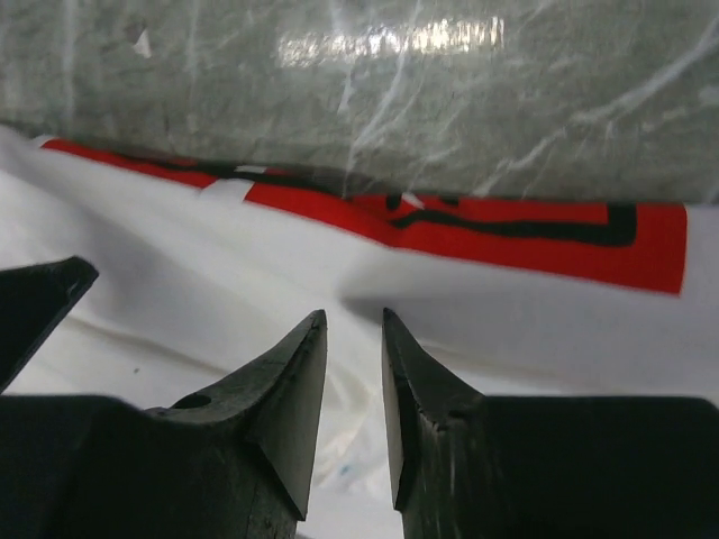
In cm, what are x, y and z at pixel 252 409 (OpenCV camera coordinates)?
(-1.9, 2.3, 7.0)

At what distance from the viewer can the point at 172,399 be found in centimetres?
28.4

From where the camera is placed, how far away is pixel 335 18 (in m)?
0.14

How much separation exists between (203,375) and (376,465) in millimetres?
119

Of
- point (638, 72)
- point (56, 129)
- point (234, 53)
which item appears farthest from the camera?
point (56, 129)

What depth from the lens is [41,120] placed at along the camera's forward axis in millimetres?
231

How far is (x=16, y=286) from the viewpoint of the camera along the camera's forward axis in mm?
206

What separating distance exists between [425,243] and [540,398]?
97mm

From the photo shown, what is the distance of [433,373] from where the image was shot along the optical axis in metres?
0.09

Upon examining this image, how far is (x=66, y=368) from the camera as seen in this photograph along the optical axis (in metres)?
0.32

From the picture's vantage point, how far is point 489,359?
0.467ft

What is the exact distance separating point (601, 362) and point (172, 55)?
19.3cm

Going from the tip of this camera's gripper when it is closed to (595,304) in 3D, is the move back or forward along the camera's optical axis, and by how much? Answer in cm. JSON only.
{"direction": "back", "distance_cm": 3.1}

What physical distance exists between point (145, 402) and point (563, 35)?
0.32m

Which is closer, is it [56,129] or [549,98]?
[549,98]

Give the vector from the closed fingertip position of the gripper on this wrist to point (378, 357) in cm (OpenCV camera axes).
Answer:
(0.9, 1.5, 1.6)

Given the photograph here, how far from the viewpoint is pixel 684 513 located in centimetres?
2.9

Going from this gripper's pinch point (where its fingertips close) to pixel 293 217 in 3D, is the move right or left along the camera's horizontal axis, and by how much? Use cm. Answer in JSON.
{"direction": "left", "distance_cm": 1.9}

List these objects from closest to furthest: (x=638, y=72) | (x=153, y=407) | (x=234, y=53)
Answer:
(x=638, y=72) → (x=234, y=53) → (x=153, y=407)

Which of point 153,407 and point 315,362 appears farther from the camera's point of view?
point 153,407

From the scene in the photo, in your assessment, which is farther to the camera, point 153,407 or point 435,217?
point 153,407

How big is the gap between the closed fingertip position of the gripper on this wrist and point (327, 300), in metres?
0.01

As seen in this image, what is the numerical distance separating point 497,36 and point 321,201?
7.1 centimetres

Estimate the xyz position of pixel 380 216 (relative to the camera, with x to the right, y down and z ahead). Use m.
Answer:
(0.004, -0.016, 0.142)

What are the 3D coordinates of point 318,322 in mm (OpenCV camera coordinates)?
(-15, 17, 135)

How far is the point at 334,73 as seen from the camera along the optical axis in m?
0.15

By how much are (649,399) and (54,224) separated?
0.29m
